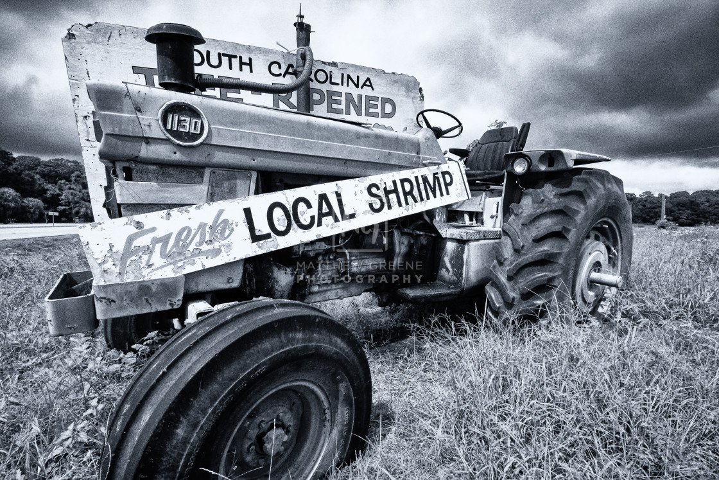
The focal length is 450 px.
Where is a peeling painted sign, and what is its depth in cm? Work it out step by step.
Position in the image: (260, 222)
Edge pixels: (88, 259), (465, 181)
Apparent size = sqrt((465 - 88)^2 + (259 - 181)^2) = 385 px
True size: about 144.7 cm
Distance from the camera = focal length * true size / apparent size = 450 * 144.7 / 385 = 169.1 cm
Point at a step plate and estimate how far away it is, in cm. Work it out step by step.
Position in the image: (429, 292)
Edge pixels: (397, 293), (461, 291)
Apparent size = sqrt((461 - 397)^2 + (293 - 291)^2) = 64 px
True size: about 34.3 cm
Distance from the camera = focal length * true size / apparent size = 450 * 34.3 / 64 = 241.2 cm
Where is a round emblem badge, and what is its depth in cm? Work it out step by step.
Position in the image: (183, 123)
Edge pixels: (160, 108), (204, 138)
Apparent size = sqrt((204 - 160)^2 + (138 - 108)^2) = 53 px
True size: about 20.2 cm
Distance from the camera = focal length * true size / apparent size = 450 * 20.2 / 53 = 171.5 cm
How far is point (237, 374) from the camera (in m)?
1.310
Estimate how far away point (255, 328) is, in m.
1.359
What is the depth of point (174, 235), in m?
1.581
